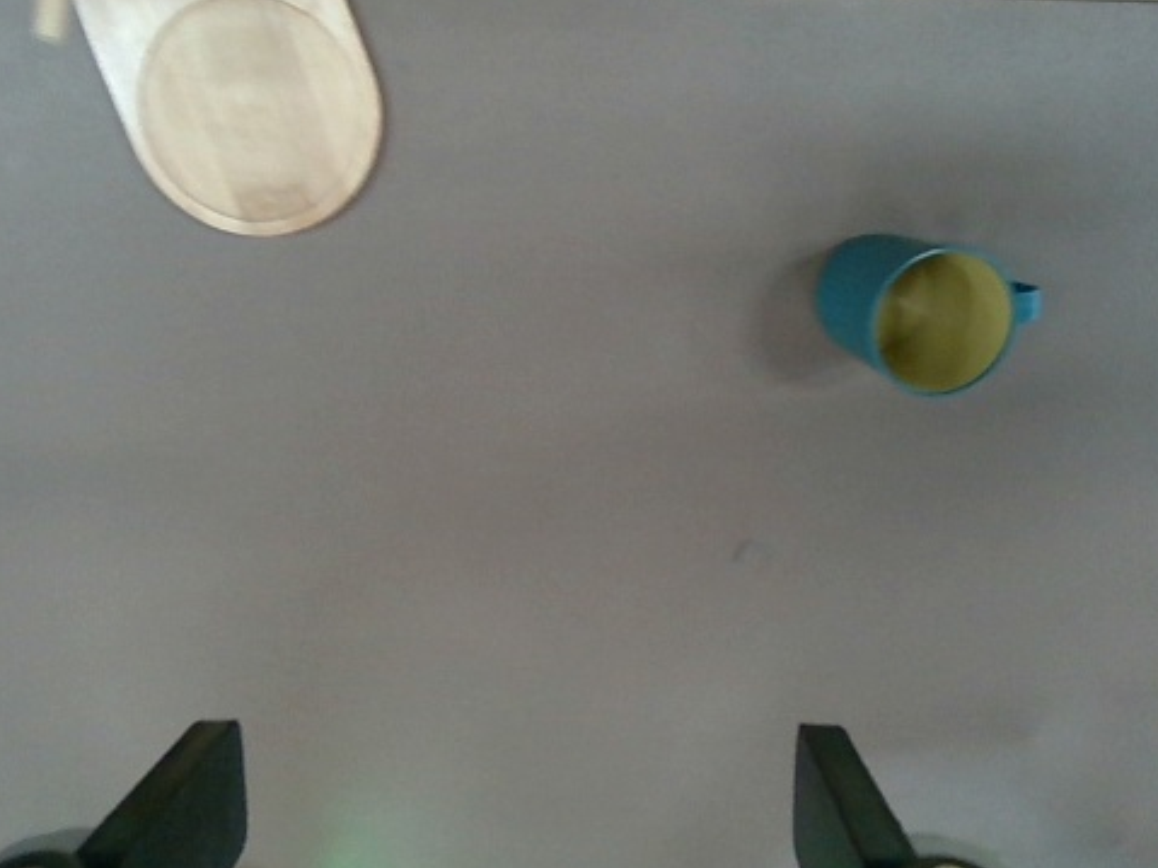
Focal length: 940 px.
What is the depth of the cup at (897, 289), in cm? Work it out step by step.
Physical span ≈ 11.8 cm
Edge pixels: (836, 247), (1000, 359)
Apparent span = sqrt((1000 - 836)^2 + (359 - 247)^2) = 199 px
Distance from the camera = focal length * physical span / apparent span = 940 * 11.8 / 199 = 55.7 cm
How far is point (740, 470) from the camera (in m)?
0.619
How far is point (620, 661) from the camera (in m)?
0.654
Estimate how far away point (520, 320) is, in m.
0.576
